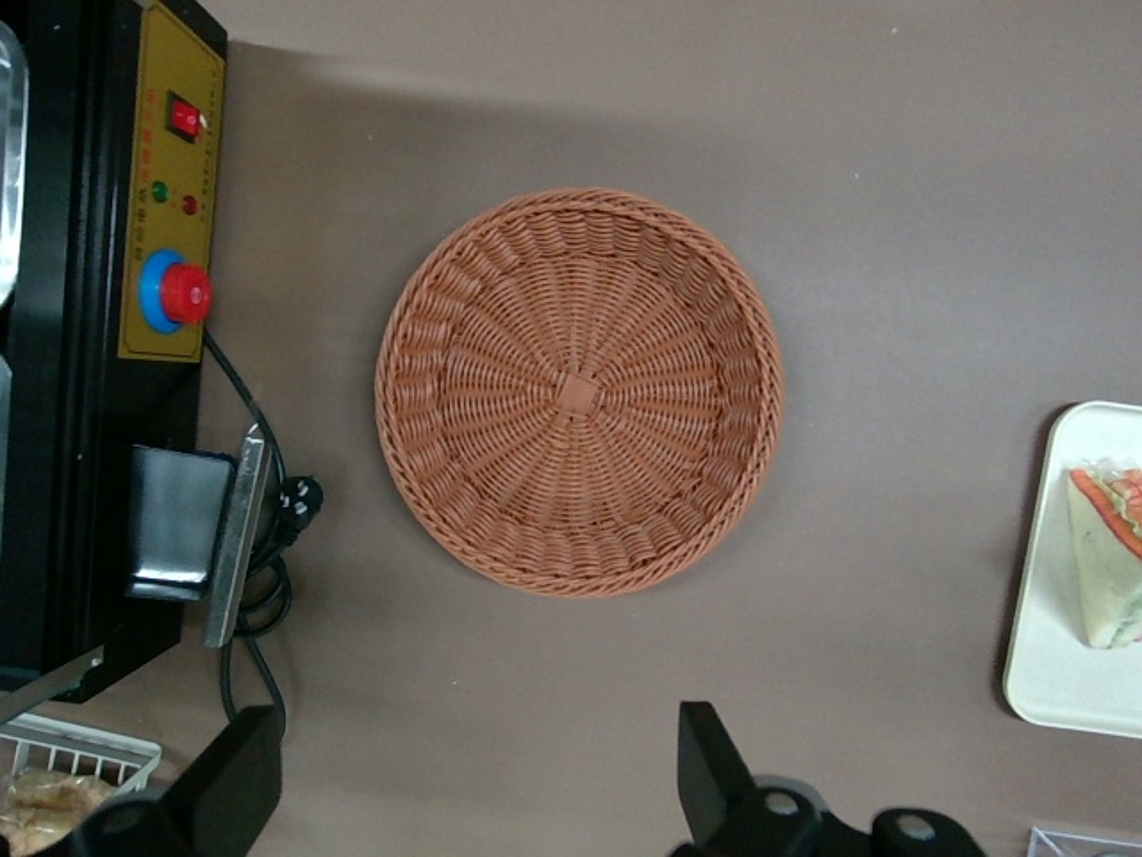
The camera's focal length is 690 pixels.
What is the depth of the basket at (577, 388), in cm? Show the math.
Physical size ~ 29.2 cm
Opposite edges: (375, 392), (782, 392)
Size in pixels = 782 - 375 = 407 px
Depth = focal length * physical size / size in pixels = 690 * 29.2 / 407 = 49.5 cm
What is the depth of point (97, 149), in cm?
41.8
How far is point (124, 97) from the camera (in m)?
0.423
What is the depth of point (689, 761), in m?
0.135
